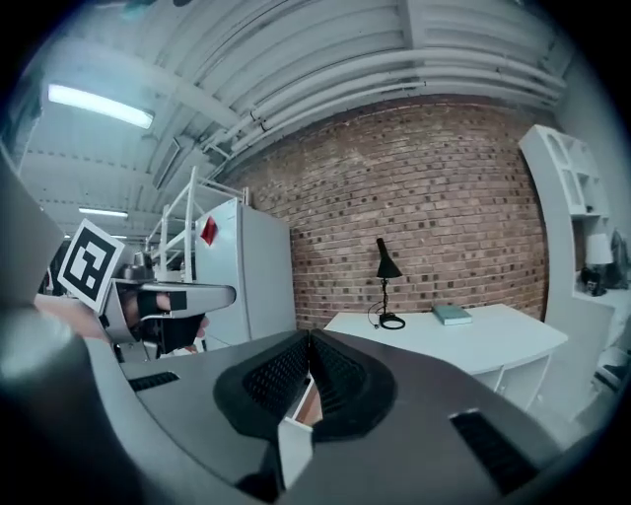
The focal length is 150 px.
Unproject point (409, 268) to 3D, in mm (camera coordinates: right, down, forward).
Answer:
(616, 89, 863)

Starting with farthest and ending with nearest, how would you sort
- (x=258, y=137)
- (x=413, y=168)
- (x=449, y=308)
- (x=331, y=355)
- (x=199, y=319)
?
1. (x=258, y=137)
2. (x=413, y=168)
3. (x=449, y=308)
4. (x=199, y=319)
5. (x=331, y=355)

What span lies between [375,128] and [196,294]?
1448 mm

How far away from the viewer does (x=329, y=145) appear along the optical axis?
1.084 m

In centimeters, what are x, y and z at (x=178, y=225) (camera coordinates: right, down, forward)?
(-182.8, -40.2, 157.6)

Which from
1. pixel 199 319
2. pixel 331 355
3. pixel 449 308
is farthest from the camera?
pixel 449 308

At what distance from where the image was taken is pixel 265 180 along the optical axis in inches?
53.95

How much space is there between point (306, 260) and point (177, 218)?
171.0cm

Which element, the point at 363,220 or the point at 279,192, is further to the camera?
the point at 279,192

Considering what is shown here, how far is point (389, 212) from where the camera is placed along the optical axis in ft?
3.000

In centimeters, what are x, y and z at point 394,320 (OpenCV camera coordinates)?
(47.2, 38.2, 77.0)

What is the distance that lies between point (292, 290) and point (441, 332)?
0.985 meters

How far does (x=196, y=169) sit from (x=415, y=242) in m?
1.660

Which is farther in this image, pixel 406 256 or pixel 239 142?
pixel 239 142

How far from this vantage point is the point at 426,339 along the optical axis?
0.515 m

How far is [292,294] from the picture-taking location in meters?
1.129

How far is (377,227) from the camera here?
0.953 meters

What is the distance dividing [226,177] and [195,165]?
0.424 metres

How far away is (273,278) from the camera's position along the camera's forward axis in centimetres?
94.2

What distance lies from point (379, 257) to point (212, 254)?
41.10 inches

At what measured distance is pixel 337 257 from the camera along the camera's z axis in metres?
1.068

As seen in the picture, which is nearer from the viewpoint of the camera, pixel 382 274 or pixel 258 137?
pixel 382 274

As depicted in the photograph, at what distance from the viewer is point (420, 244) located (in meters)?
0.835
